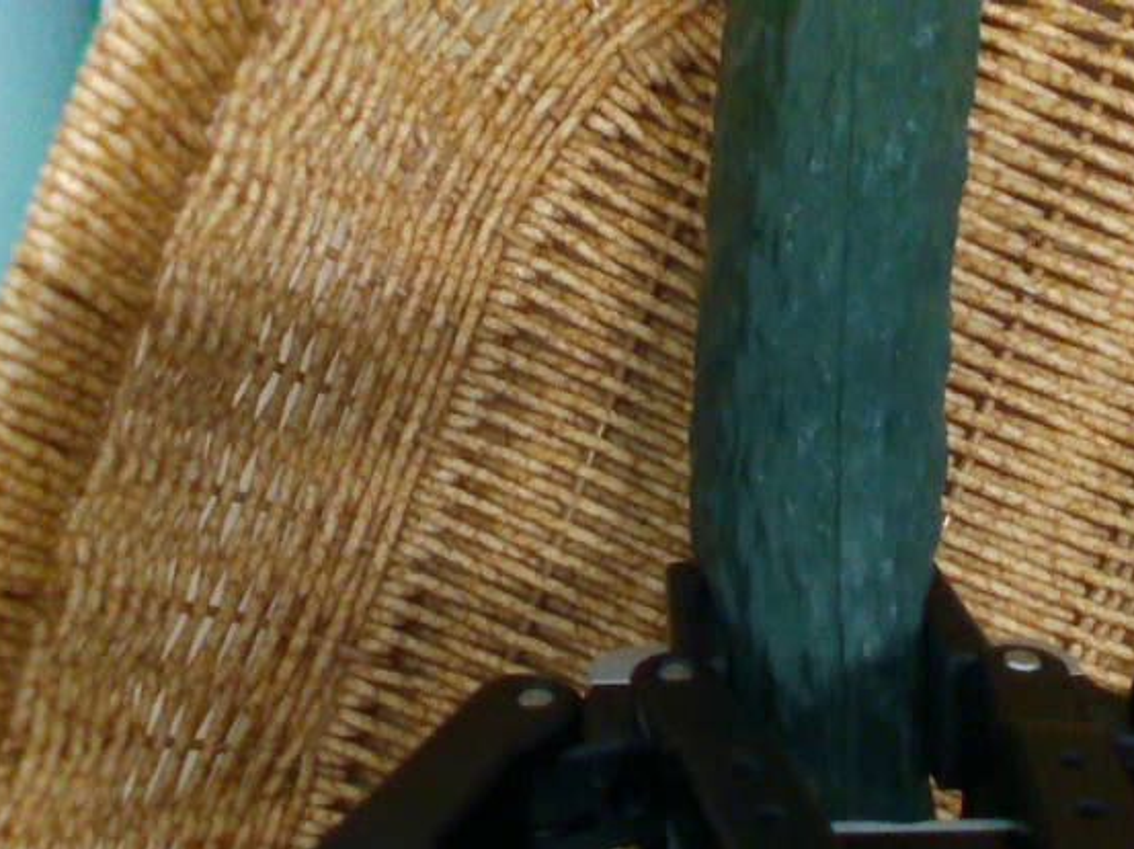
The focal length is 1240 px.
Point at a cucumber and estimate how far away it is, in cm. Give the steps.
Location: (843, 93)
Edges: (695, 395), (942, 411)
Apparent span = sqrt((942 - 695)^2 + (411 - 395)^2) = 248 px
Real span ≈ 3.4 cm
Distance from the camera = focal length * real span / apparent span = 1240 * 3.4 / 248 = 17.0 cm
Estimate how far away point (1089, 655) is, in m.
0.214
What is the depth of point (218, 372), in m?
0.192
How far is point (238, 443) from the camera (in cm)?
19.9
